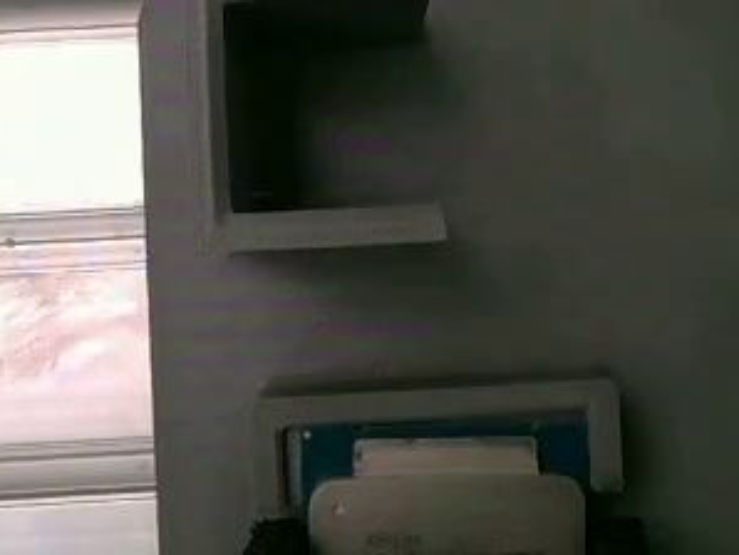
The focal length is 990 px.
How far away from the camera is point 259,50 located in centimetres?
15.7

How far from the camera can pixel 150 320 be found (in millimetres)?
168

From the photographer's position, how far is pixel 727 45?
0.541ft

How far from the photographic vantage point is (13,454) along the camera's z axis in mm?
176

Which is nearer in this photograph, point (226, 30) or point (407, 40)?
point (226, 30)

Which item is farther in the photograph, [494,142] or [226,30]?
[494,142]

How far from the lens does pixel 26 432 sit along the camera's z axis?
0.175 metres

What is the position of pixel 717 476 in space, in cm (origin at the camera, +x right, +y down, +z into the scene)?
(5.9, 3.4, 17.0)

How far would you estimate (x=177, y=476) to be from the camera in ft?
0.554

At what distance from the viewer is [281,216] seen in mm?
129

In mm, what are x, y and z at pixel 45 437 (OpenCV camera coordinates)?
(-56, 27, 175)

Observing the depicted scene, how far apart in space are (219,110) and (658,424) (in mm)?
93

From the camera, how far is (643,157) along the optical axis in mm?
166

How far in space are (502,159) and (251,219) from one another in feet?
0.183

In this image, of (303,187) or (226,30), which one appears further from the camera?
(303,187)

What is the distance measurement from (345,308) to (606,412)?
0.150 feet

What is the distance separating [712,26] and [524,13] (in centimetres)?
3.3

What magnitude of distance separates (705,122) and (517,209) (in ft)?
0.118

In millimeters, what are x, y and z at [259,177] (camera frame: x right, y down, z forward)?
(-17, -16, 151)

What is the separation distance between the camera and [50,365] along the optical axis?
174 mm

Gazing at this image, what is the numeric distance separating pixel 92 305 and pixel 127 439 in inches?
0.94
